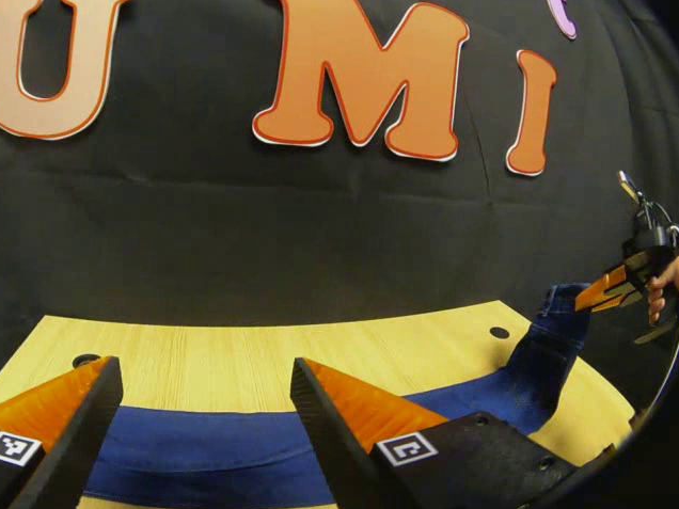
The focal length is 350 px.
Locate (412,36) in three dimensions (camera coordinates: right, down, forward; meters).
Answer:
(0.131, -0.310, 0.367)

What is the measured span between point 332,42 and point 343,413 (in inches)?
15.93

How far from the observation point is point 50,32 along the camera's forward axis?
20.4 cm

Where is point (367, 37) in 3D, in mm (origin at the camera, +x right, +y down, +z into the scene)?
(63, -292, 348)

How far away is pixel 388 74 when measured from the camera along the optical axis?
37.9cm

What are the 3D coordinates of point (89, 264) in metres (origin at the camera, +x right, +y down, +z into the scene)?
(-0.312, 0.022, 0.348)

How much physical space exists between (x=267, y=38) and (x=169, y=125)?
167mm

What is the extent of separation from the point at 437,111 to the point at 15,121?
0.547 meters

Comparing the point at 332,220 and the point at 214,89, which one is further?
the point at 332,220

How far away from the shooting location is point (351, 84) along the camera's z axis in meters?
0.369

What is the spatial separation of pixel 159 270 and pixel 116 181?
0.467 ft

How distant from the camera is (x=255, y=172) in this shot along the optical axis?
37.9 cm

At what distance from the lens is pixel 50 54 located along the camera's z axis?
219 millimetres

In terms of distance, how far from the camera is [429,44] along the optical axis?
0.381m

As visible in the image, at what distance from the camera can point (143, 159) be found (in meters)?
0.321

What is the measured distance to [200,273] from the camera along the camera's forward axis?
414mm

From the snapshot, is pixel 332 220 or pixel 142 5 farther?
pixel 332 220

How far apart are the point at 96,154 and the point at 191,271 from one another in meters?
0.208

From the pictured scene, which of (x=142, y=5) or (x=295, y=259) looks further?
(x=295, y=259)

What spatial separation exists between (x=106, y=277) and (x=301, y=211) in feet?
0.904

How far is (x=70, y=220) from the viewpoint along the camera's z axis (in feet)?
1.031
